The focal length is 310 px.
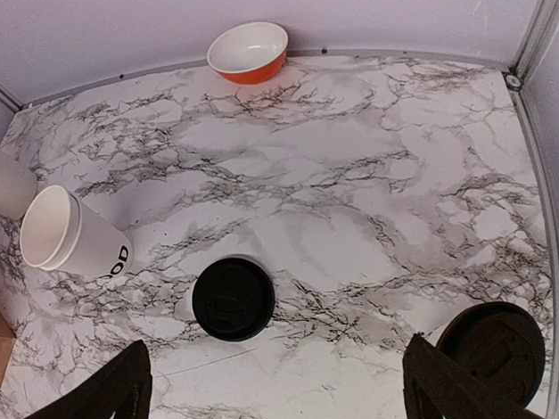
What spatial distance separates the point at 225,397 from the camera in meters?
0.274

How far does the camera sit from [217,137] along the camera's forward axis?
15.83 inches

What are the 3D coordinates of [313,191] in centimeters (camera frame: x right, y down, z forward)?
(3.8, -2.1, 34.5)

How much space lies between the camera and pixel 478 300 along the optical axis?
0.862 ft

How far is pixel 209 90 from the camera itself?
443mm

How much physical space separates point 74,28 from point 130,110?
220mm

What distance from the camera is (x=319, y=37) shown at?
0.432 metres

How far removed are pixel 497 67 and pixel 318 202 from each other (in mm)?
387

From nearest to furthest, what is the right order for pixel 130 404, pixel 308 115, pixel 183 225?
pixel 130 404 < pixel 183 225 < pixel 308 115

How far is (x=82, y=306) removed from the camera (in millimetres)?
344

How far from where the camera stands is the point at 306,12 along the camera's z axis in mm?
390

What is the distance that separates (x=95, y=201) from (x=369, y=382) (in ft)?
1.410

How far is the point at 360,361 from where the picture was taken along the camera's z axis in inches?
10.48

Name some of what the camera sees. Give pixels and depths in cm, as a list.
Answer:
- marble (300, 209): 34.0 cm
- lidded cup (234, 299): 29.7 cm
- back wall (389, 21): 38.0 cm

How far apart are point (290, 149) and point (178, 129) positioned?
17.3cm

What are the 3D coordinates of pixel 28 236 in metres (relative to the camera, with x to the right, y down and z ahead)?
(-0.271, 0.030, 0.254)

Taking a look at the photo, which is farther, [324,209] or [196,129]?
[196,129]

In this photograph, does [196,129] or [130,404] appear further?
[196,129]
